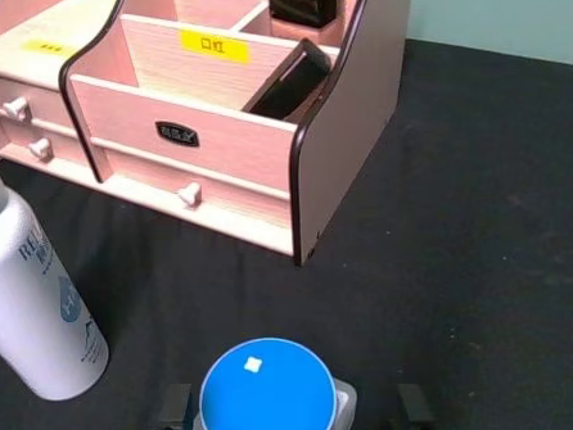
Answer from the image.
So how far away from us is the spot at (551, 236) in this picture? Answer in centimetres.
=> 32.1 cm
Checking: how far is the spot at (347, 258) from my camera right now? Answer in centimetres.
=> 31.6 cm
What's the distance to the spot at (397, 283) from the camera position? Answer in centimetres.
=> 30.1 cm
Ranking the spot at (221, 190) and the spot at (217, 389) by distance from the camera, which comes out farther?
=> the spot at (221, 190)
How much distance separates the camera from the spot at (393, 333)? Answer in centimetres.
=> 27.7 cm
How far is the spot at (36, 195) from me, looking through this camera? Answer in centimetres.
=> 37.5 cm
